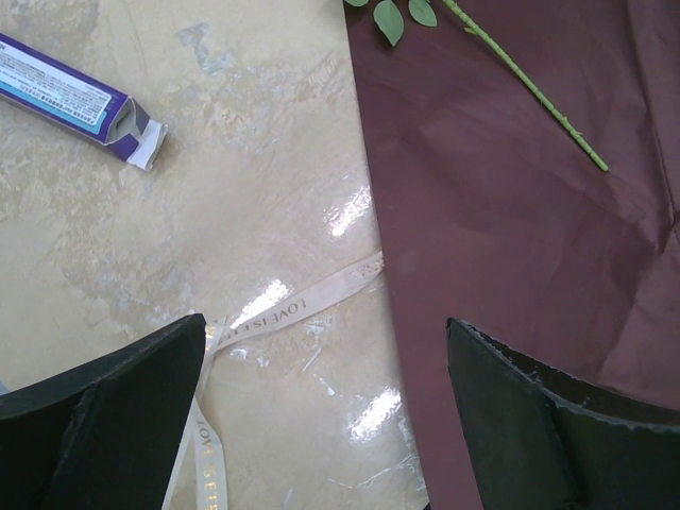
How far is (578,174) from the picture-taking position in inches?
15.00

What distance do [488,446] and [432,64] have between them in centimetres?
36.9

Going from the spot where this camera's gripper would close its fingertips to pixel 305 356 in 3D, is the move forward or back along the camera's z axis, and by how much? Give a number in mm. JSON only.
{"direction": "forward", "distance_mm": 220}

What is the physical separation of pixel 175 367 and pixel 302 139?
30.0 cm

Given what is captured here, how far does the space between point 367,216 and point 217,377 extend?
0.647 ft

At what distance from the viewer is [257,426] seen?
1.194ft

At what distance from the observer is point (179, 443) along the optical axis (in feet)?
0.410

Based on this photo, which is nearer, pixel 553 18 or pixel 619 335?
pixel 619 335

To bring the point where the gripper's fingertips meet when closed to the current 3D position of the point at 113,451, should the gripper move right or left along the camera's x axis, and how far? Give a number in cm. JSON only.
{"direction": "left", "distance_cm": 4.2}

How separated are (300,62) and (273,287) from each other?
214mm

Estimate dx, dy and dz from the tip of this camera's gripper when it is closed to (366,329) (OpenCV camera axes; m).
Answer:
(0.025, 0.039, 0.222)

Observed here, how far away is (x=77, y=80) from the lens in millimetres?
347

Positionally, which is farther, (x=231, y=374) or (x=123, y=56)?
(x=123, y=56)

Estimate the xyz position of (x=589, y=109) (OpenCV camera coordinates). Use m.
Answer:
(0.228, -0.140, 0.386)

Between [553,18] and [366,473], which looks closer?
[366,473]

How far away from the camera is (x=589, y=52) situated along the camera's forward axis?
0.390 m

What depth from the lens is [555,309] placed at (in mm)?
369

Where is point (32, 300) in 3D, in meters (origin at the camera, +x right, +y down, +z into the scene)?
(-0.287, 0.038, 0.373)

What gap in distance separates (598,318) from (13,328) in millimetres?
529

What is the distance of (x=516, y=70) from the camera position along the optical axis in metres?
0.380

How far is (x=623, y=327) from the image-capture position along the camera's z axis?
36.8cm

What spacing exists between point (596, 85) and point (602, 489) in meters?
0.430

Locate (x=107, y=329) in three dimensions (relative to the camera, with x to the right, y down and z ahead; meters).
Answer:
(-0.216, 0.064, 0.371)

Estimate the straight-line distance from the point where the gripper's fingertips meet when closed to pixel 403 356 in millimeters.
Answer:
226

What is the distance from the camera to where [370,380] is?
0.367m
